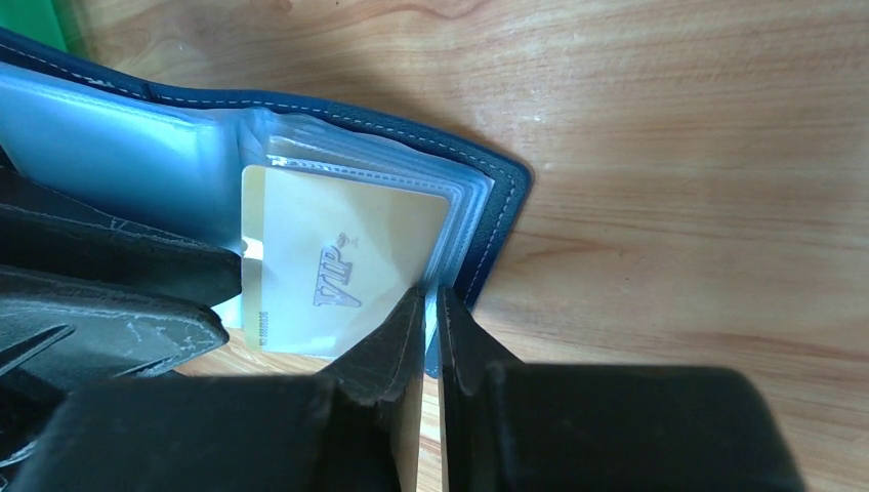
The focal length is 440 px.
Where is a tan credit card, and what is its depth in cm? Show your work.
Position in the image: (339, 235)
Edges: (243, 253), (414, 284)
Apparent span = sqrt((414 - 243)^2 + (284 - 253)^2) = 174 px
Physical span: about 5.2 cm
Depth = focal length * physical span / apparent span = 440 * 5.2 / 174 = 13.1 cm
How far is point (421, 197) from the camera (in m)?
0.125
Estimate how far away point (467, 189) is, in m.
0.123
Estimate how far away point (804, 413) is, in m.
0.106
